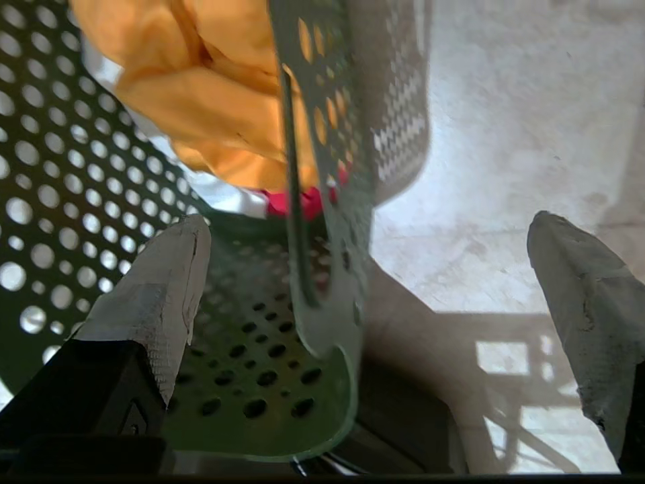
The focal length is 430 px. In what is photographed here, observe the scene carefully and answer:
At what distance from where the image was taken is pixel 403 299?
1.931ft

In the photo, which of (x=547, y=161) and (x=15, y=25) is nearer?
(x=15, y=25)

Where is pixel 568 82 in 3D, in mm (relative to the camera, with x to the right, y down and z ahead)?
(238, -155, 412)

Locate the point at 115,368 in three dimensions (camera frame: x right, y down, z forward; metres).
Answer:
(-0.034, 0.021, 0.072)

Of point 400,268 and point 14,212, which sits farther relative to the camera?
point 400,268

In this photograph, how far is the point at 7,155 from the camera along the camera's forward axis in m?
0.323

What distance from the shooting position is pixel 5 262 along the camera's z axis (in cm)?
31.9

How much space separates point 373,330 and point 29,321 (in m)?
0.416

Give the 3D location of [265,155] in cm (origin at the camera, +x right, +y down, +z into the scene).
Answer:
(-4.5, -6.7, 34.0)

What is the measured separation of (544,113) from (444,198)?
0.135m

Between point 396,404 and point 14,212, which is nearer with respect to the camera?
point 14,212

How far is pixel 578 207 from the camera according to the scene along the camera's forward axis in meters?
0.476

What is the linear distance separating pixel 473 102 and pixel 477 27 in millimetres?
70

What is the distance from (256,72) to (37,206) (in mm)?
201

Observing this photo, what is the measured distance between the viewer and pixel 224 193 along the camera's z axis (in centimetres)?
53.1

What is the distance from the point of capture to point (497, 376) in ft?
2.032

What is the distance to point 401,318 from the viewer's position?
1.979 ft

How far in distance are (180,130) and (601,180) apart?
0.426m

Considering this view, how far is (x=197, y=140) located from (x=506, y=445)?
665 mm

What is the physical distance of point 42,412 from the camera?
6.5 cm

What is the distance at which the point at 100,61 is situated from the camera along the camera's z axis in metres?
0.378
